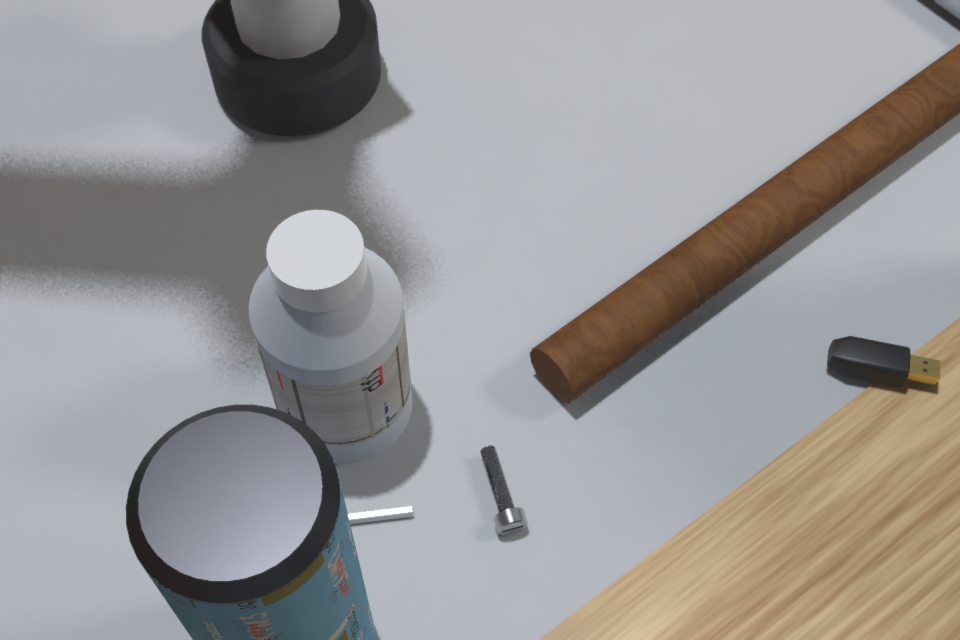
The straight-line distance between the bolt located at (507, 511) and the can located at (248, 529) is 0.150 metres.
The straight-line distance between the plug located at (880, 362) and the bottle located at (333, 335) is 0.211 metres.
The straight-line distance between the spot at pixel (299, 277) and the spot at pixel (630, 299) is 0.142 metres.
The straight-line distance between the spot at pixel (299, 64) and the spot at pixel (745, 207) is 0.193 metres.
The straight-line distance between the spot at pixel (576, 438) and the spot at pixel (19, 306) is 0.228 metres.
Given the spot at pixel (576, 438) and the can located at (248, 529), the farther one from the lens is the spot at pixel (576, 438).
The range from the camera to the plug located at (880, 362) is 0.453 metres.
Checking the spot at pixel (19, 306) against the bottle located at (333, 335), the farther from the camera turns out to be the spot at pixel (19, 306).
